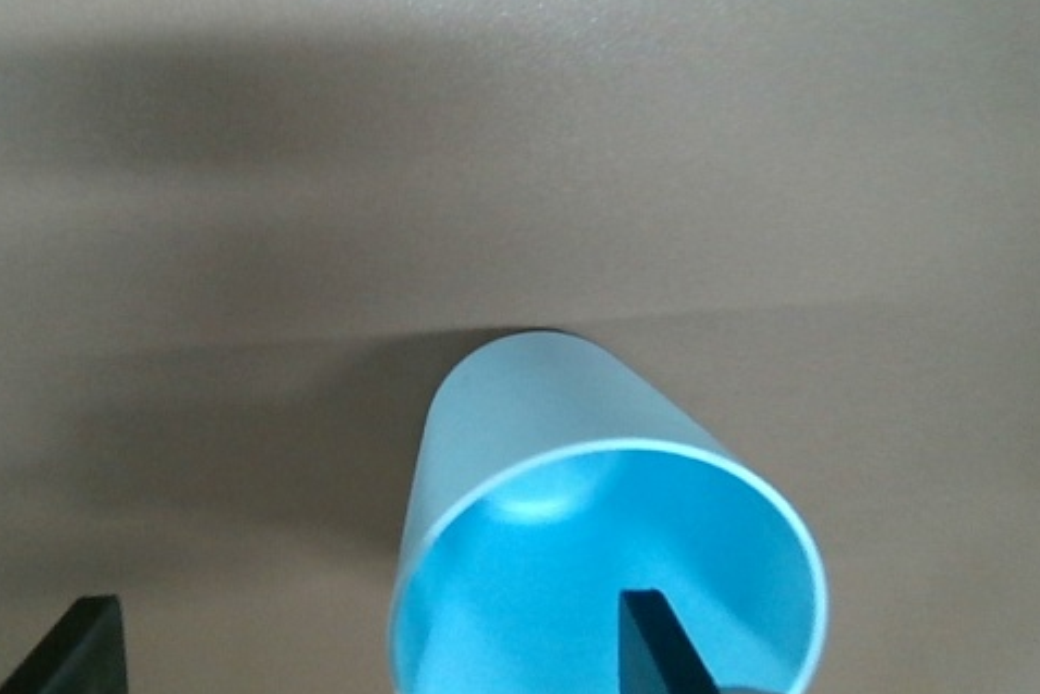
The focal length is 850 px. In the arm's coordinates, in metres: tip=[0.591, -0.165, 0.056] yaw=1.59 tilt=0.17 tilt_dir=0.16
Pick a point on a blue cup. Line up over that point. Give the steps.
Blue cup: pixel (566, 490)
Spot straight below the gripper: (380, 452)
Gap right in the picture ≈ 0.051 m
Gap up in the picture ≈ -0.012 m
Picture right, in the arm's axes = (cos(yaw), sin(yaw)) = (cos(1.59), sin(1.59)) = (-0.019, 1.000)
Picture up, in the arm's axes = (-sin(yaw), cos(yaw)) = (-1.000, -0.019)
Move = gap right · picture right + gap up · picture up = 0.051 · (-0.019, 1.000) + (-0.012) · (-1.000, -0.019) = (0.011, 0.051) m
Target = tip + move = (0.591, -0.165) + (0.011, 0.051) = (0.602, -0.114) m
Length of the move = √(0.011² + 0.051²) = 0.052 m
Lined up before the move (within 0.02 m)? 0.052 ≥ 0.02, so no
